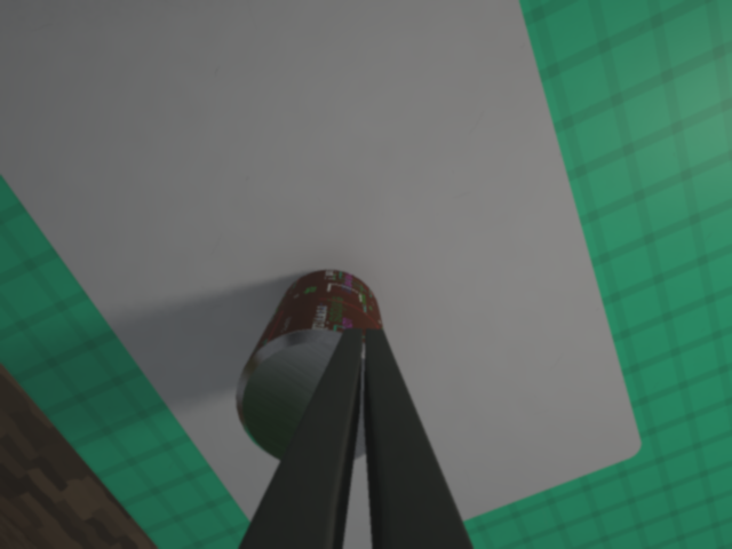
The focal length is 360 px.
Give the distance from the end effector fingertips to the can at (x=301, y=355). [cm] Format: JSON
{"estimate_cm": 4.1}
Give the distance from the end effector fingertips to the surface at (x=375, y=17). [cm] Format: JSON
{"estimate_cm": 20.6}
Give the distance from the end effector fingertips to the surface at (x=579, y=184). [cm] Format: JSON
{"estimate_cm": 21.5}
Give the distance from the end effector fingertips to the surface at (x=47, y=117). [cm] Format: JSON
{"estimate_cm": 25.5}
